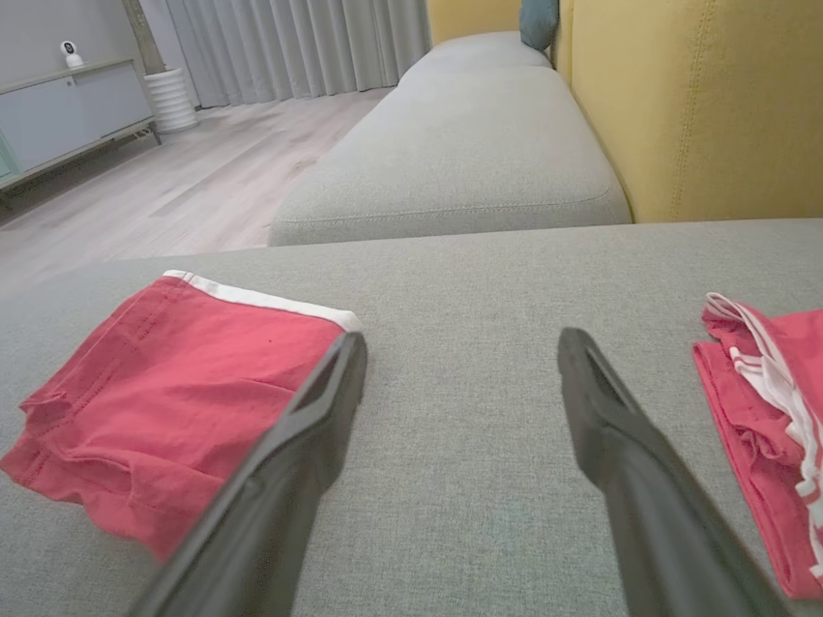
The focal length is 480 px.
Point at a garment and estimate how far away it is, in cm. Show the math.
Position in the image: (172, 388)
Edges: (75, 502), (252, 292)
Size in pixels = √((252 - 75)² + (502 - 292)²) = 275 px
Real size ≈ 15.6 cm
Depth = focal length × real size / size in pixels = 480 × 15.6 / 275 = 27.2 cm
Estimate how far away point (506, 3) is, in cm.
248.3
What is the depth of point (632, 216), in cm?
70.9
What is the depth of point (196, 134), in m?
3.02
